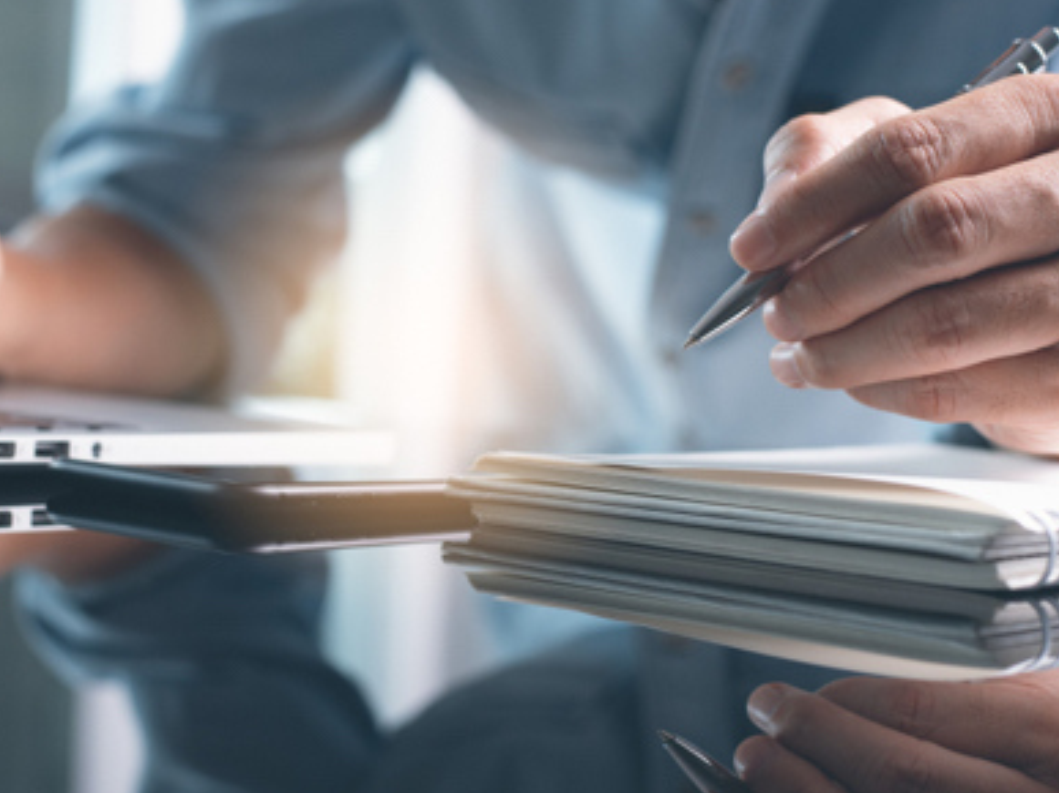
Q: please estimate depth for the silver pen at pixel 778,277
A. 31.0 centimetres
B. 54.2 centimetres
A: B. 54.2 centimetres
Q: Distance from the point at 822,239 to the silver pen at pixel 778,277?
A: 1.9 centimetres
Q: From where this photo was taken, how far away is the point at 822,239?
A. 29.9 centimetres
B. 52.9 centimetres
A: B. 52.9 centimetres
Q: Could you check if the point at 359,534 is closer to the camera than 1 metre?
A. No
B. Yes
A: B. Yes
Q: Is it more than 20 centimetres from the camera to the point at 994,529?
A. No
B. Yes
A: B. Yes
